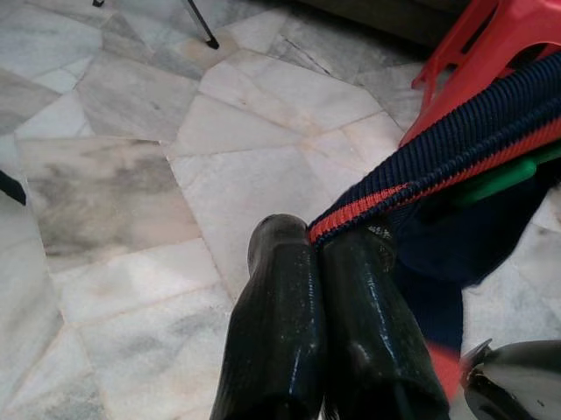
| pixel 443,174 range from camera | 7.0 centimeters |
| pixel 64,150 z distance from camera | 84.8 centimeters |
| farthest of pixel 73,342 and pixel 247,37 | pixel 247,37 |
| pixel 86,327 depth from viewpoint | 67.1 centimeters |
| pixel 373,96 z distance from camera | 107.5 centimeters |
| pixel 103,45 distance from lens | 101.5 centimeters |
